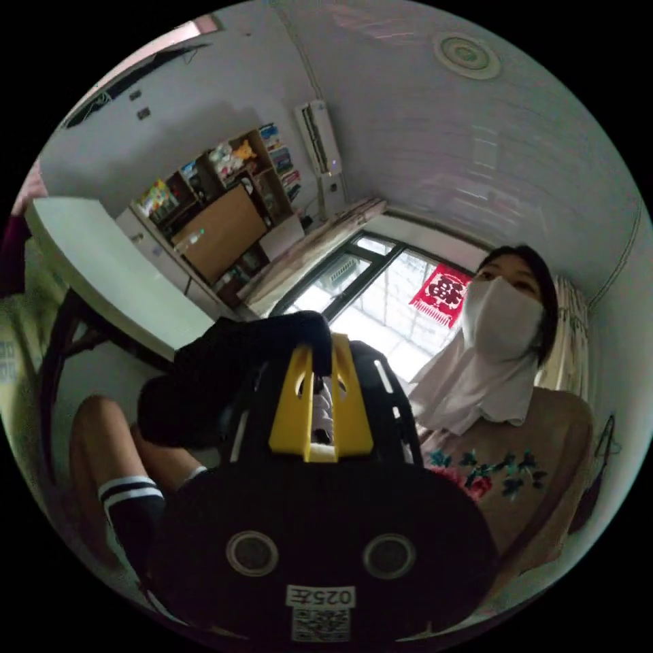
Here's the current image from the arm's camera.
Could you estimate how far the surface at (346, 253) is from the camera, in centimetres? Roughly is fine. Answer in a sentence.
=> Measured from the camera, the surface at (346, 253) is 256 centimetres away.
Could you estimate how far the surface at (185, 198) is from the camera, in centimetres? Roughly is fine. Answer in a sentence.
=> Measured from the camera, the surface at (185, 198) is 120 centimetres away.
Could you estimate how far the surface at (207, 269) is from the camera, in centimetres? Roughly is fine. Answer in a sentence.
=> Measured from the camera, the surface at (207, 269) is 160 centimetres away.
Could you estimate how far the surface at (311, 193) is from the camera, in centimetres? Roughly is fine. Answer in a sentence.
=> Measured from the camera, the surface at (311, 193) is 213 centimetres away.
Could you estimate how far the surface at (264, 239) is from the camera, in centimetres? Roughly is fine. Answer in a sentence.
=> Measured from the camera, the surface at (264, 239) is 193 centimetres away.
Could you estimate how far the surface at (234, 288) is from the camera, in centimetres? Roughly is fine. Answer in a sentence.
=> Measured from the camera, the surface at (234, 288) is 190 centimetres away.
